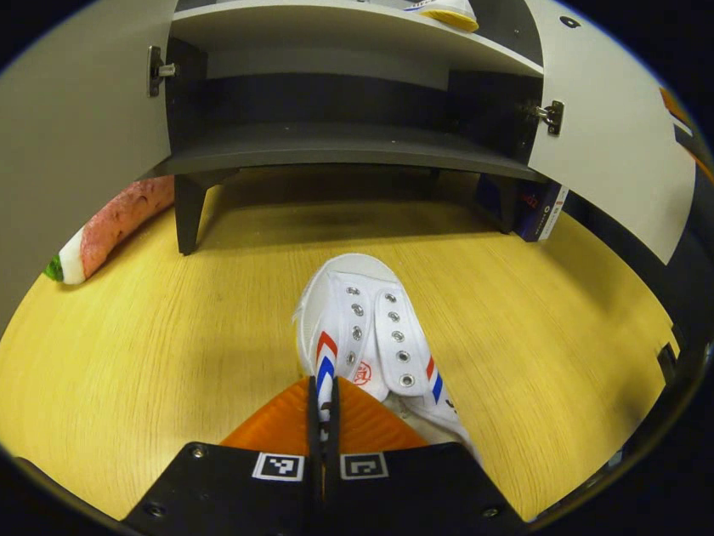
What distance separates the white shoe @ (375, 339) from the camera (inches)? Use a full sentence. Seen from the camera, the white shoe @ (375, 339) lies at a depth of 6.7 in.
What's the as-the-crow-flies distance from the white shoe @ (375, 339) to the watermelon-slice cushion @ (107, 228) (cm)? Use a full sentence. In the real scene, the white shoe @ (375, 339) and the watermelon-slice cushion @ (107, 228) are separated by 33.9 cm, point to point.
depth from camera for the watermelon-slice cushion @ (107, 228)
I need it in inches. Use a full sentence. The watermelon-slice cushion @ (107, 228) appears at a camera distance of 8.8 in.
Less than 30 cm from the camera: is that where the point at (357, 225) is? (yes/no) No.
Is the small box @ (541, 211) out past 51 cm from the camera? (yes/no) No.
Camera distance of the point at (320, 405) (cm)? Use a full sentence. The point at (320, 405) lies at roughly 11.0 cm from the camera.
